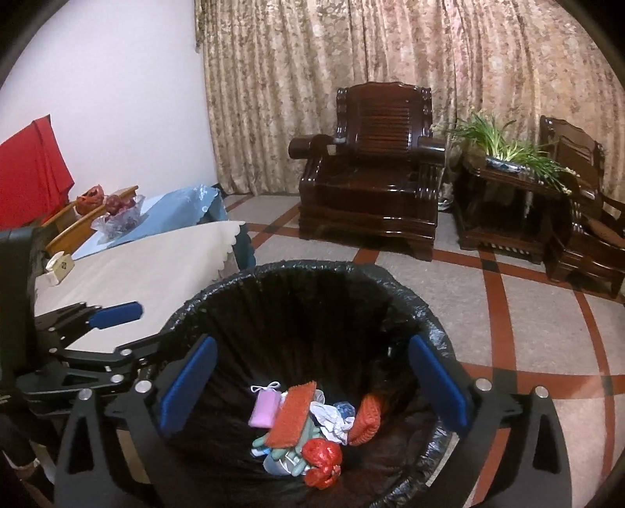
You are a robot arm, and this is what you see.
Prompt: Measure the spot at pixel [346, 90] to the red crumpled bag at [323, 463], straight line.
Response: roughly 1.98 metres

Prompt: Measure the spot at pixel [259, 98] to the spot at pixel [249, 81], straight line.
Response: roughly 0.23 metres

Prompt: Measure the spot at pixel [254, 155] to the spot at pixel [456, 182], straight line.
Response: roughly 1.88 metres

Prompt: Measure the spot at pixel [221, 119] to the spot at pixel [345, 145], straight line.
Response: roughly 1.52 metres

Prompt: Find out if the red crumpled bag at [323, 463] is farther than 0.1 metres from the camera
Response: yes

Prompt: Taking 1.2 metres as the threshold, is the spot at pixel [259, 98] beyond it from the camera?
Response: yes

